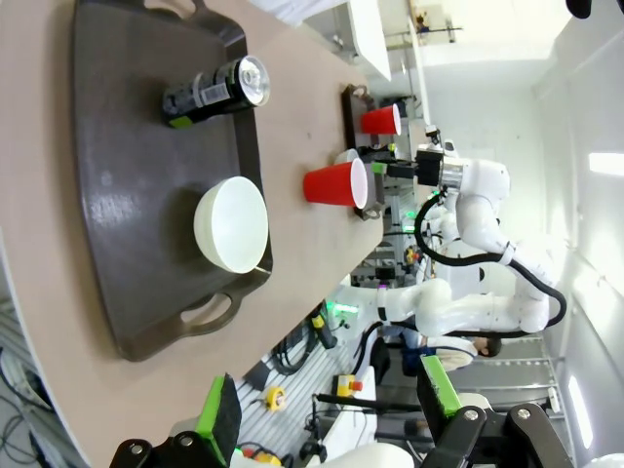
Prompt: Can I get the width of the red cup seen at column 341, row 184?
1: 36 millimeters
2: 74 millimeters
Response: 2

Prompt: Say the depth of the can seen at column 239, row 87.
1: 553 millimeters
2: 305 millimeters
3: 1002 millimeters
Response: 2

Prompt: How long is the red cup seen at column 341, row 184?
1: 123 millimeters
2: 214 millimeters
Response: 1

